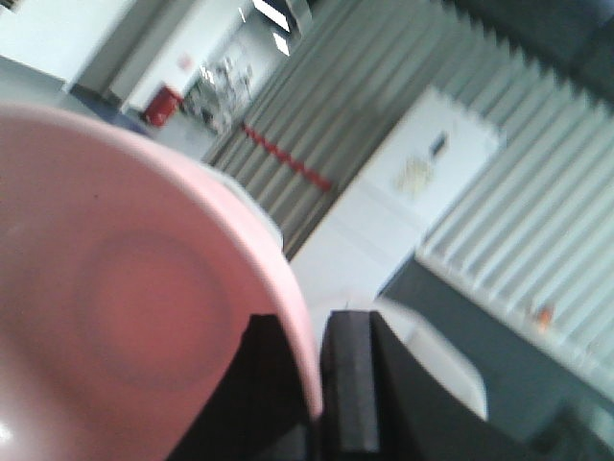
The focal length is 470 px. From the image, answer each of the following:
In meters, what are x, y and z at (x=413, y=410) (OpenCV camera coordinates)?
(0.017, 0.029, 0.073)

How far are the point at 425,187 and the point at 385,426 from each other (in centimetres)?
290.5

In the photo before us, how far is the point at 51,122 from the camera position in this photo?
0.10 metres

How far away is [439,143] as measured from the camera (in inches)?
113.01

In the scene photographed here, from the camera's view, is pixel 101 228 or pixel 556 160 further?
pixel 556 160

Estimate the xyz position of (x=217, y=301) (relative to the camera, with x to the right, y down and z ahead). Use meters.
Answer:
(-0.027, 0.025, 0.148)

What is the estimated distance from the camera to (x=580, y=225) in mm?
3266

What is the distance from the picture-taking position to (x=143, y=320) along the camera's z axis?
152mm

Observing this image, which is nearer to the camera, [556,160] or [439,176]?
[439,176]

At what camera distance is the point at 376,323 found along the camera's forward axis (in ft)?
0.34

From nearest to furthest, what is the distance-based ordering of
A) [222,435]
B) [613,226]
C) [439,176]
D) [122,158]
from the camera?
[222,435] → [122,158] → [439,176] → [613,226]

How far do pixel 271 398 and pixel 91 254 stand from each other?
93 mm

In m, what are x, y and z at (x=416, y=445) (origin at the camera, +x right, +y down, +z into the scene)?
(0.016, 0.031, 0.066)

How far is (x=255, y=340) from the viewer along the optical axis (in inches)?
3.89

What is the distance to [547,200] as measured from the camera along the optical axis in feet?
10.87

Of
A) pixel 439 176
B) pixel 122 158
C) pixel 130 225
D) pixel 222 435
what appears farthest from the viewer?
pixel 439 176

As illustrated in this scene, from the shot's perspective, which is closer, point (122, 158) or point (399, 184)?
point (122, 158)

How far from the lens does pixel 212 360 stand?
0.15 metres

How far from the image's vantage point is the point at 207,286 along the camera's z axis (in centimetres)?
14.7

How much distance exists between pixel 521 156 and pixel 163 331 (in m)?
3.59

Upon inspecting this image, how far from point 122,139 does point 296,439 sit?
0.208ft

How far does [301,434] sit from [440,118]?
9.818ft

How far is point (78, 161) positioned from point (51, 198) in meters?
0.02
